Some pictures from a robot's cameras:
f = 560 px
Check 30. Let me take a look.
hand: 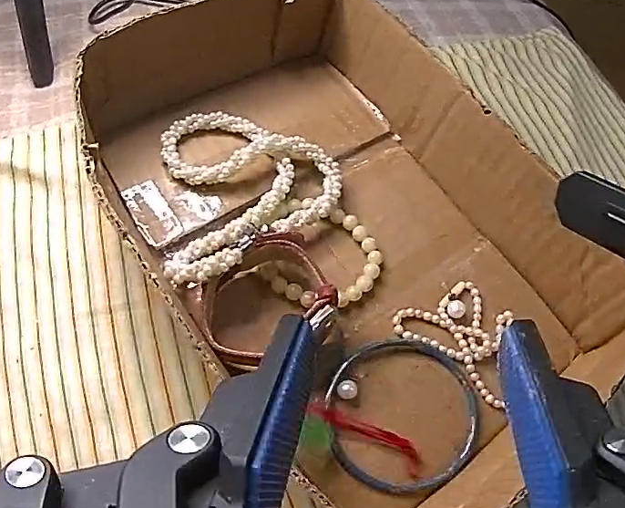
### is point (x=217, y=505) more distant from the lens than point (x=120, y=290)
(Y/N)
N

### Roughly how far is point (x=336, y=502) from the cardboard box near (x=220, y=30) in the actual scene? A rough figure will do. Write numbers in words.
Two hundred forty millimetres

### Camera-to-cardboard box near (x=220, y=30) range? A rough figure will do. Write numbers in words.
Two hundred eighty-five millimetres

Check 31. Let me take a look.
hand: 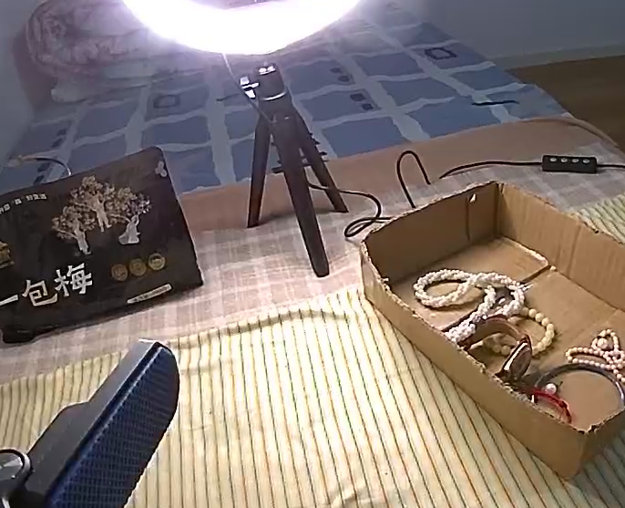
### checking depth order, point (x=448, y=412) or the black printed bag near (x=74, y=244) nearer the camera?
Point (x=448, y=412)

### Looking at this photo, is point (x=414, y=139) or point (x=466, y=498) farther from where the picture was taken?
Point (x=414, y=139)

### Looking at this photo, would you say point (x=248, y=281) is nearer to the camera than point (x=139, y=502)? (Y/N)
N

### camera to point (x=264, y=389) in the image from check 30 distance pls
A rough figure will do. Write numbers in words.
Ninety-nine millimetres

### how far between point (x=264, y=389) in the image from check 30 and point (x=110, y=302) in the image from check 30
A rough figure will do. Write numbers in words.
One hundred seventy-three millimetres

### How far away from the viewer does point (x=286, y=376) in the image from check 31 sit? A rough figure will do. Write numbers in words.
Four hundred forty-nine millimetres

